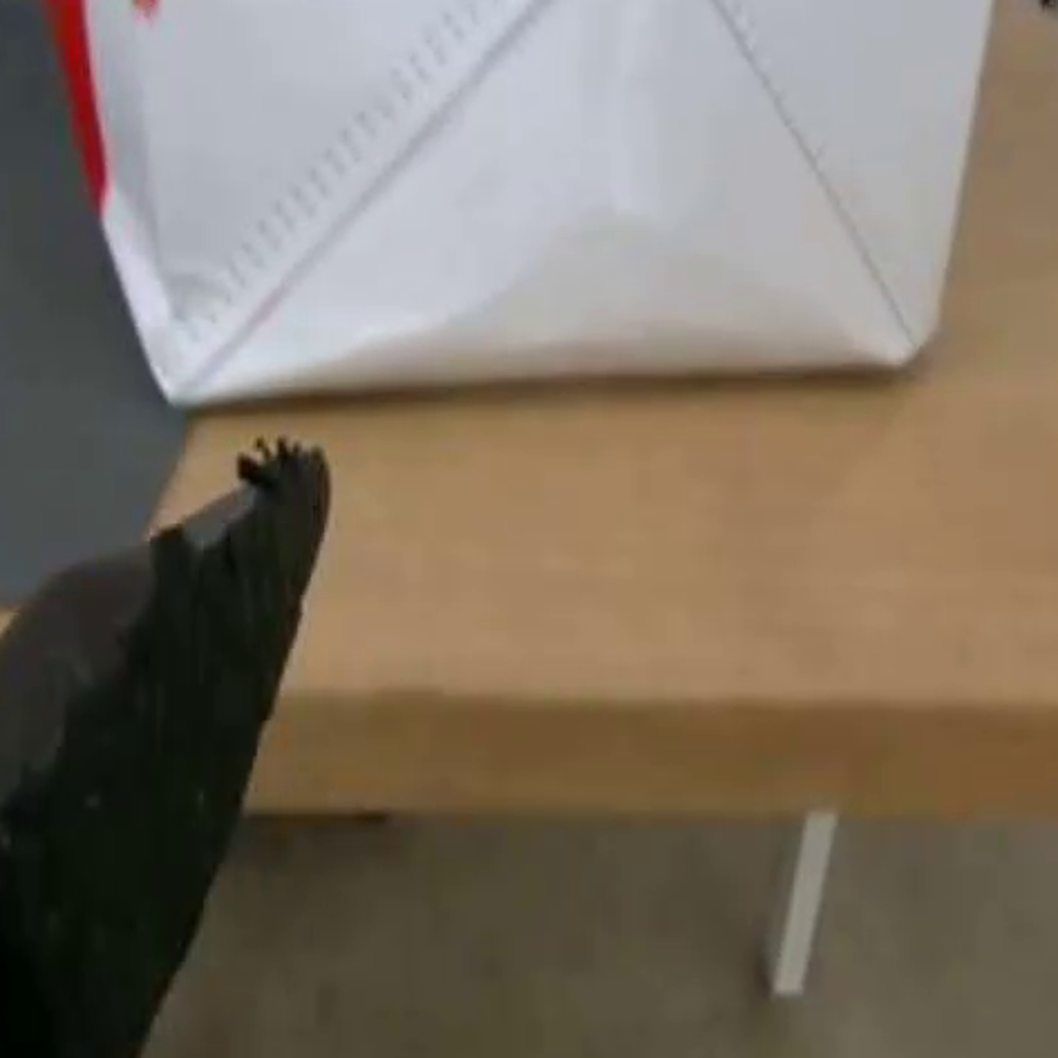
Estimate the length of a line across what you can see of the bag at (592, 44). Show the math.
Real span ≈ 22.4 cm
Edge pixels: (59, 44), (985, 44)
Span in pixels = 985 − 59 = 926 px
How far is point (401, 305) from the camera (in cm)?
25.2
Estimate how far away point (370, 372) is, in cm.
25.6
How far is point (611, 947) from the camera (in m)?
1.165
